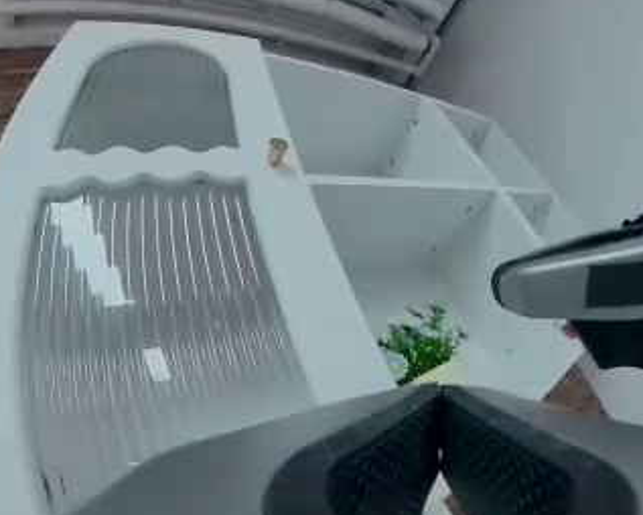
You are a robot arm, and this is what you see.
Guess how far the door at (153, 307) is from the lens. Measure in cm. 22.4 cm
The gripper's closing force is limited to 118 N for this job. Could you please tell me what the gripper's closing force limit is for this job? The gripper's closing force is limited to 118 N.
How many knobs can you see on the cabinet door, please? One knob
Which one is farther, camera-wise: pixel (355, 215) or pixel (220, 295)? pixel (355, 215)
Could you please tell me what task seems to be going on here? Opening or closing a cabinet door
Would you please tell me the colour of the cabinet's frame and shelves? The cabinet's frame and shelves are white.
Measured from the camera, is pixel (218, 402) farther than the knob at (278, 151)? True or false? false
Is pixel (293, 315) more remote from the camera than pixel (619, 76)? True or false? false
